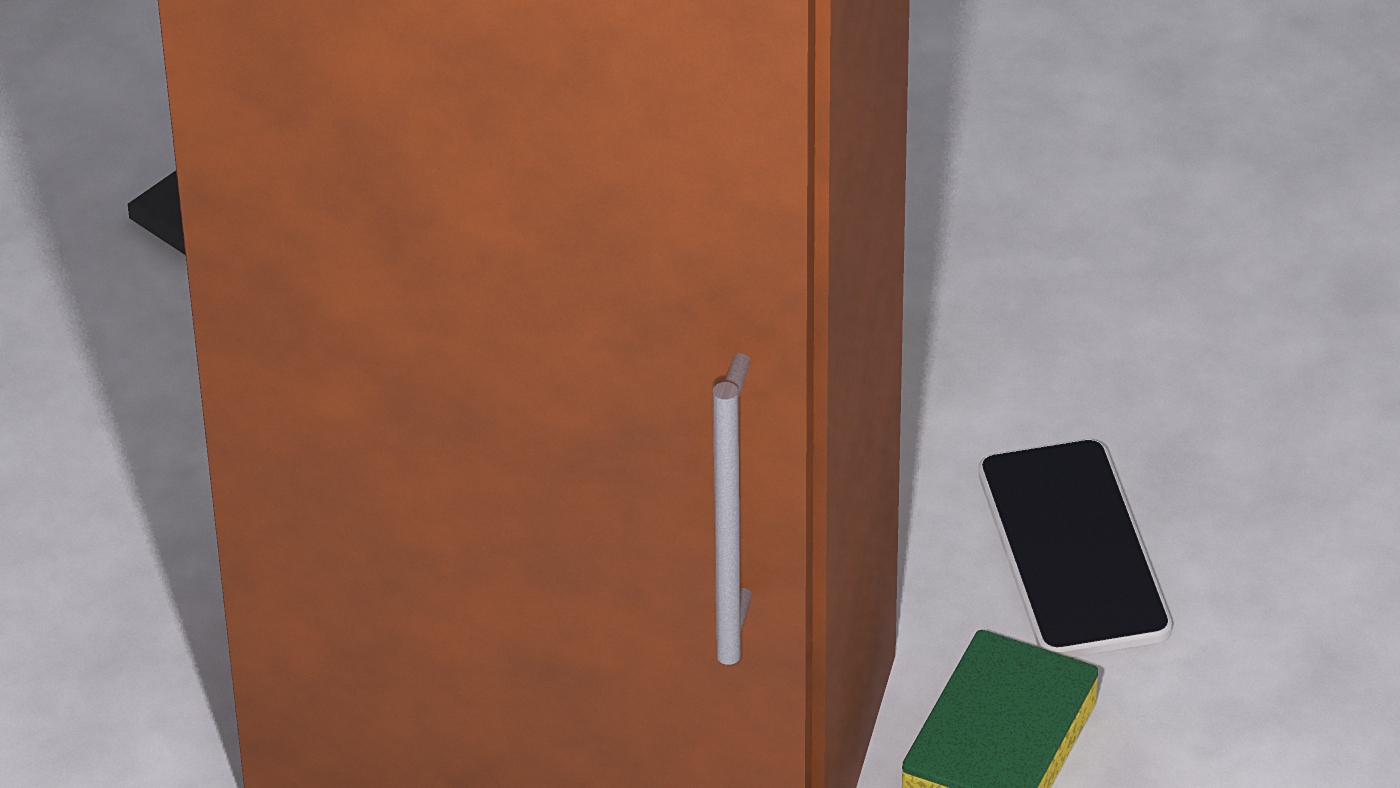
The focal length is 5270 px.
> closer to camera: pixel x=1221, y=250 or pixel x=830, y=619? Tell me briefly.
Pretty sure it's pixel x=830, y=619.
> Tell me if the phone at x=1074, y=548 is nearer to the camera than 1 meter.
no
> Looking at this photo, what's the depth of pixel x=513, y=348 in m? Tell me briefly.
I'd say 2.33 meters.
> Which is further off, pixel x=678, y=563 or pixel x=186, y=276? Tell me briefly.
Probably pixel x=186, y=276.
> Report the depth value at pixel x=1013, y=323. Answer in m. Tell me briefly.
It's roughly 2.85 meters from the lens.
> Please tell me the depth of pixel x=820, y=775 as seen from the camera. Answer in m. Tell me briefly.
Maybe 2.50 meters.
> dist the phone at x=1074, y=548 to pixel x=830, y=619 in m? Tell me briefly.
About 0.31 meters.
